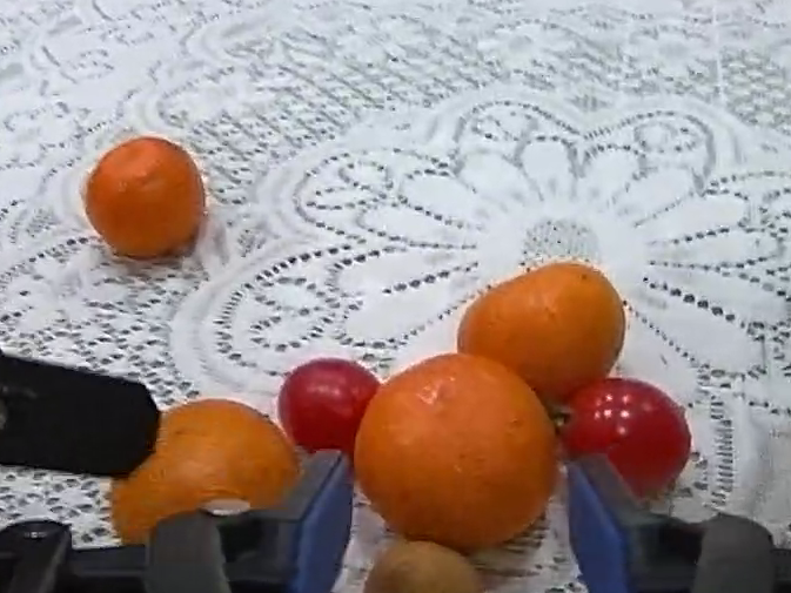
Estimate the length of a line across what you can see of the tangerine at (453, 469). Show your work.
Actual size ~ 4.4 cm
Endpoints: (435, 543), (481, 357)
Apparent size = sqrt((481 - 435)**2 + (543 - 357)**2) = 192 px
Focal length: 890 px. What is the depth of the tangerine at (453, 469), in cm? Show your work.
Distance from the camera = focal length * actual size / apparent size = 890 * 4.4 / 192 = 20.4 cm
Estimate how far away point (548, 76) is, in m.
0.407
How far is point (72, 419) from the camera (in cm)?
12.2
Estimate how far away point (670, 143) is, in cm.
35.6
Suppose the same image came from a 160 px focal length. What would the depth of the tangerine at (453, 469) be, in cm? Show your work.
Distance from the camera = focal length * actual size / apparent size = 160 * 4.4 / 192 = 3.7 cm
